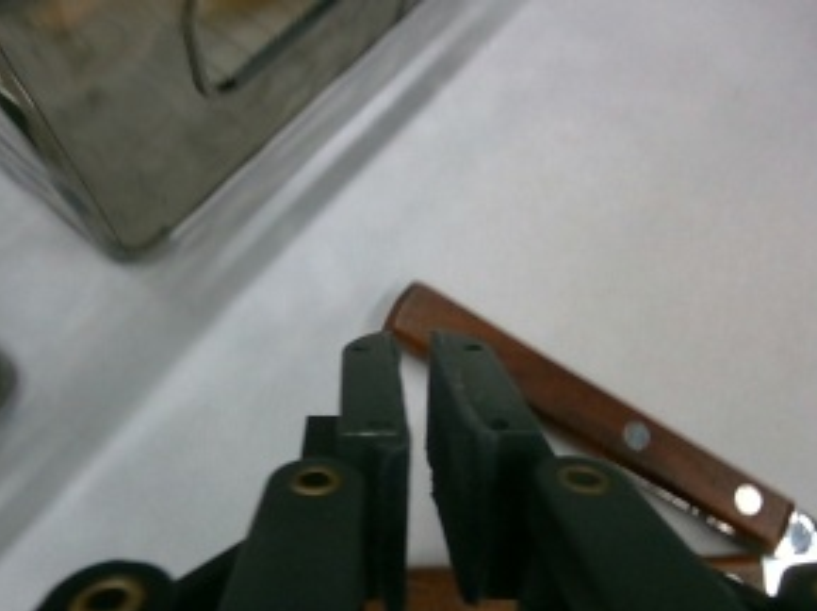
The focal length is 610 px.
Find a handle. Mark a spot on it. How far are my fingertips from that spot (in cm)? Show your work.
Where the fingertips would meet: pixel (417, 375), depth ≈ 11.2 cm
Handle: pixel (747, 510), depth ≈ 13.0 cm
Forward = object depth - fingertip depth = 13.0 - 11.2 = 1.8 cm
Right of the fingertips ≈ 7.3 cm
Down from the fingertips ≈ 3.0 cm
Distance = sqrt(forward^2 + right^2 + down^2) = sqrt(1.8^2 + 7.3^2 + 3.0^2) = 8.1 cm
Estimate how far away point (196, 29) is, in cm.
11.4
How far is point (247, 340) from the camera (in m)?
0.147
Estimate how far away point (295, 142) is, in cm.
16.7
